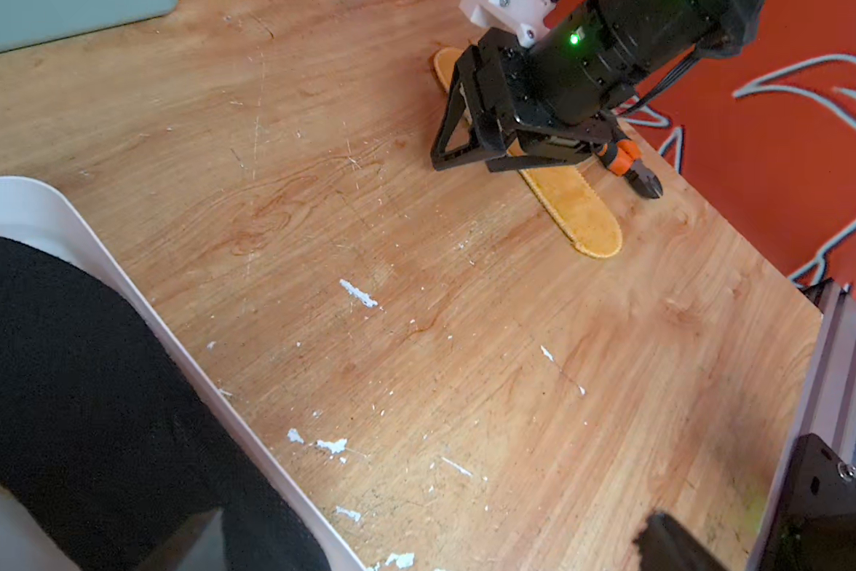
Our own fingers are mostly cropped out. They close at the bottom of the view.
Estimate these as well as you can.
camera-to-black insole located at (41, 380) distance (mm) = 205
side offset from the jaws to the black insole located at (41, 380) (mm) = 161 to the left
